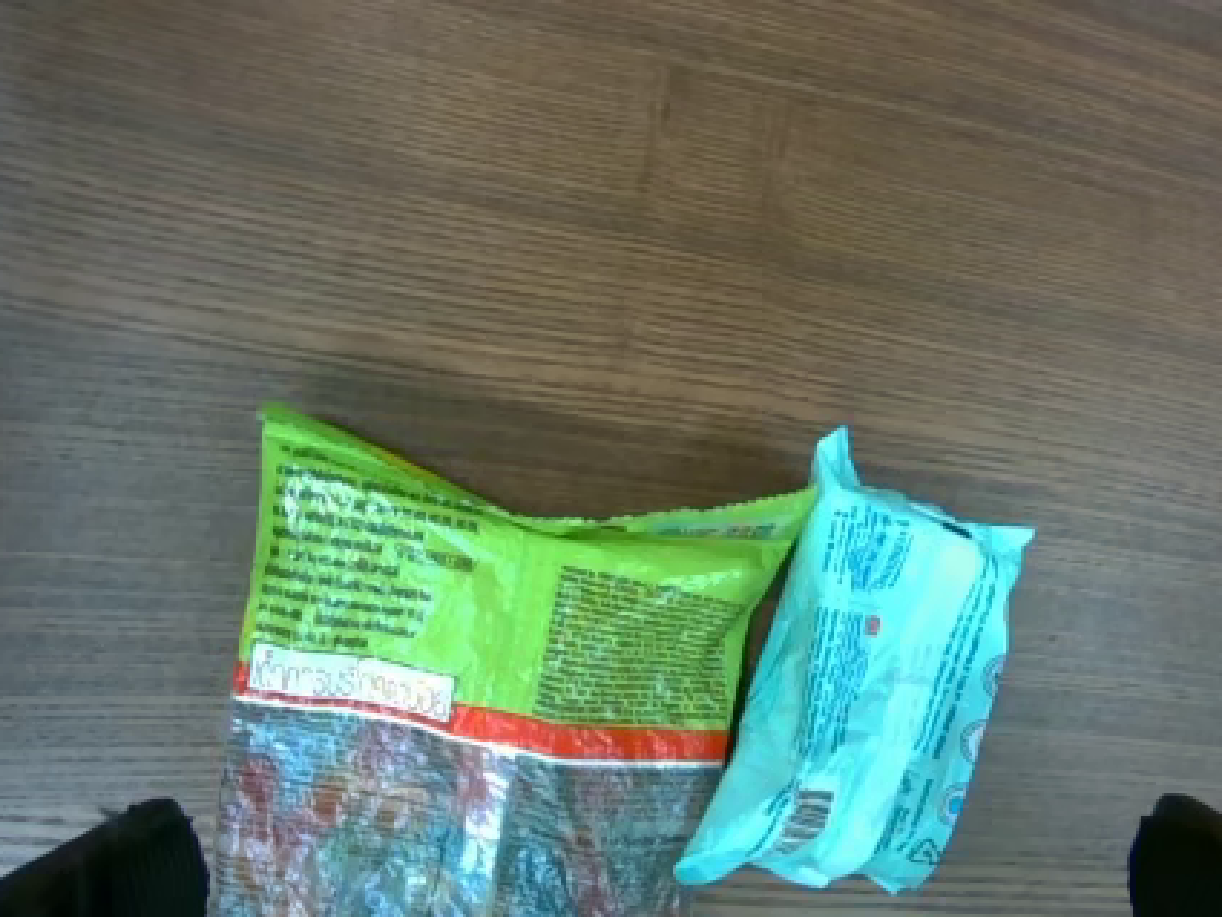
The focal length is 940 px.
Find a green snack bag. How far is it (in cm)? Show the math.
Pixel: (487, 662)
Opposite edges: (235, 722), (710, 791)
Size in the image = √((710 − 235)² + (791 − 722)²) = 480 px
True size ≈ 12.1 cm
Distance = focal length × true size ÷ size in the image = 940 × 12.1 ÷ 480 = 23.7 cm
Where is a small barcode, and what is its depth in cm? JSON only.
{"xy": [806, 817], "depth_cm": 24.6}
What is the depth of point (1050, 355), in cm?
30.2
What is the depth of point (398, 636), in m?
0.227
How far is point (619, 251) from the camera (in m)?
0.263
